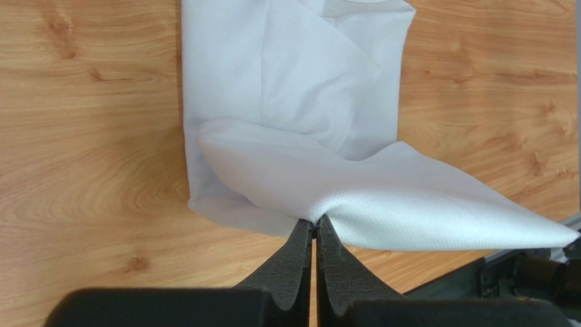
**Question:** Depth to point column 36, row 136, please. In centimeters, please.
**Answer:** Close to 25.1 centimeters.

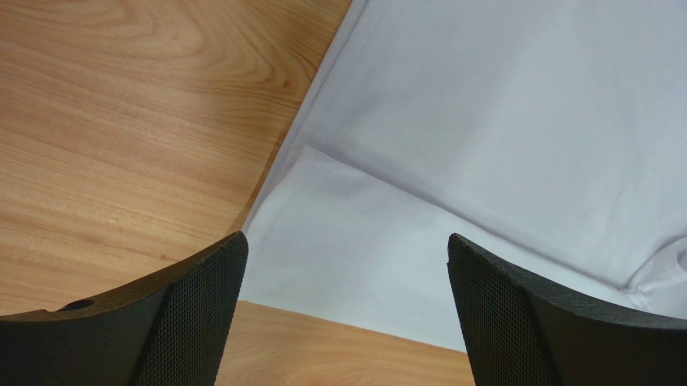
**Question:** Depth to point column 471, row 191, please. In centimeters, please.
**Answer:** Close to 24.7 centimeters.

